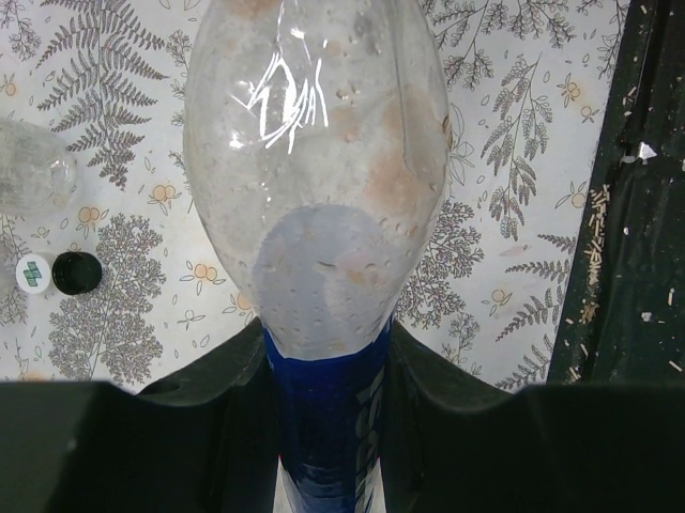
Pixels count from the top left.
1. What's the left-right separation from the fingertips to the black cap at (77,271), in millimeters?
181 mm to the left.
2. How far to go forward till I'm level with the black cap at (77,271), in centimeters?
~9.9 cm.
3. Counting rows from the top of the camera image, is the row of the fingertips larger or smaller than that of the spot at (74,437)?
Smaller.
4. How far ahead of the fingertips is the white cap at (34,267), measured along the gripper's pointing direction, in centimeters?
~9.9 cm.
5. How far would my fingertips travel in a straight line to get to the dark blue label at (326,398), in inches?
~2.4 in.
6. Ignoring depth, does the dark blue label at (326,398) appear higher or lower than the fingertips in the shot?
Lower.
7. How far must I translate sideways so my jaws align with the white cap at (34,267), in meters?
0.208 m to the left.
